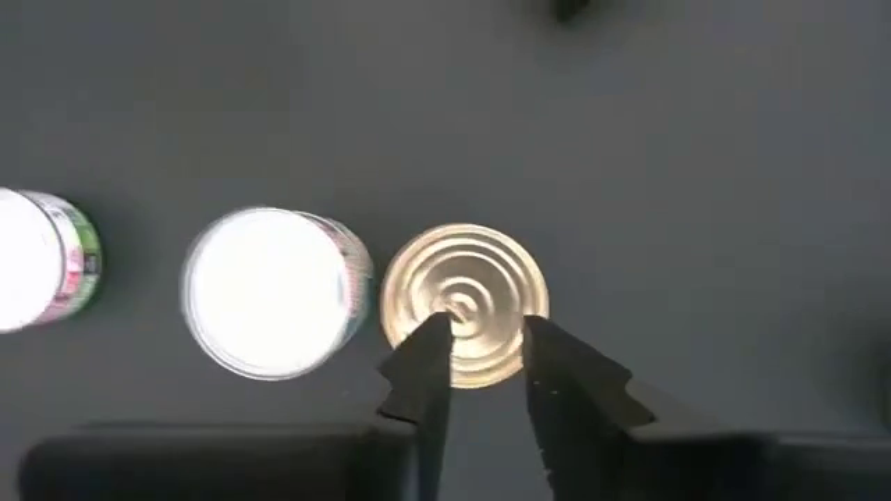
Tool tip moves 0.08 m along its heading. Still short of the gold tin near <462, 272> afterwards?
Yes.

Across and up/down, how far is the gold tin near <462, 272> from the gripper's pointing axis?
Left 0.001 m; down 0.037 m.

